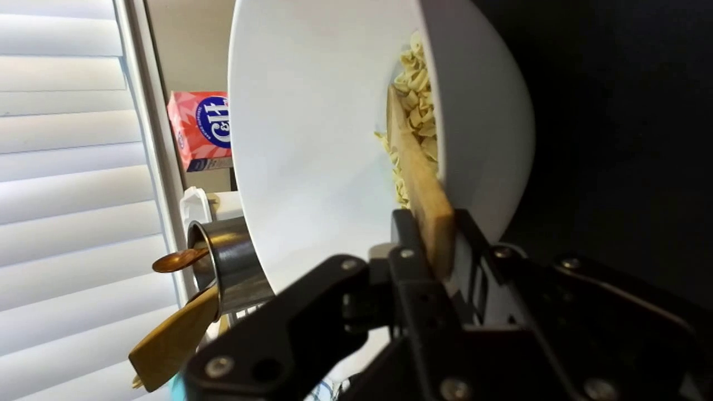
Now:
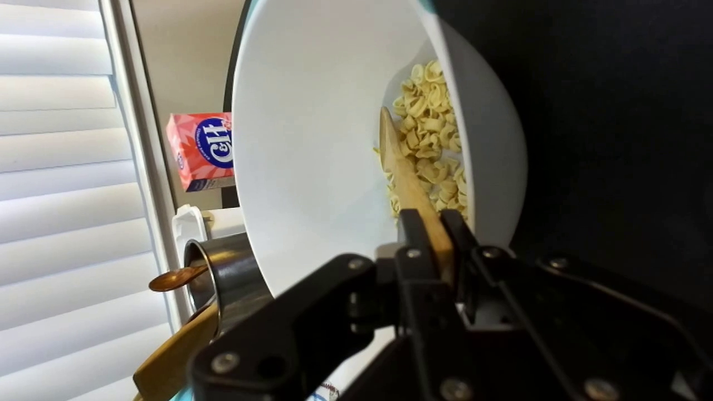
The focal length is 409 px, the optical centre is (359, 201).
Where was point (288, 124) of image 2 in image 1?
[286, 100]
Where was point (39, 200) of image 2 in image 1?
[49, 180]
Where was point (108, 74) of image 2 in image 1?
[118, 56]
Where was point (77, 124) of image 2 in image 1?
[87, 105]
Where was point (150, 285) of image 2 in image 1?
[154, 266]
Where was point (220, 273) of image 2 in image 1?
[221, 255]
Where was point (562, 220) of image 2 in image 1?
[574, 203]
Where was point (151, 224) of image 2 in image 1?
[161, 207]
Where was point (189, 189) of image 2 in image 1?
[190, 169]
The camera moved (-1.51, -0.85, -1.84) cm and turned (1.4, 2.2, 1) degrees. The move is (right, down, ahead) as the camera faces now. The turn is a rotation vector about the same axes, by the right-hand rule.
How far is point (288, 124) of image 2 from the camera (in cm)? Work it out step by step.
Match in image 1: (286, 100)
Lens distortion: small
With the camera's turn undone = (286, 100) rotated by (-1.4, -2.2, -1) degrees = (268, 111)
Parallax in x = 268 - 288 = -20 px
Pixels from centre = 268 - 359 = -91 px
Depth = (focal length · move right - pixels from centre · move ahead) / parallax = (409 · (-1.51) - (-91) · (-1.84)) / (-20) = (-617.59 - 167.44) / (-20) = -785.03 / (-20) = 39.3 cm
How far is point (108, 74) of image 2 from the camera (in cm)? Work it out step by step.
Match in image 1: (118, 56)
Lens distortion: small
With the camera's turn undone = (118, 56) rotated by (-1.4, -2.2, -1) degrees = (96, 68)
Parallax in x = 96 - 108 = -12 px
Pixels from centre = 96 - 359 = -263 px
Depth = (focal length · move right - pixels from centre · move ahead) / parallax = (409 · (-1.51) - (-263) · (-1.84)) / (-12) = (-617.59 - 483.92) / (-12) = -1101.51 / (-12) = 91.8 cm
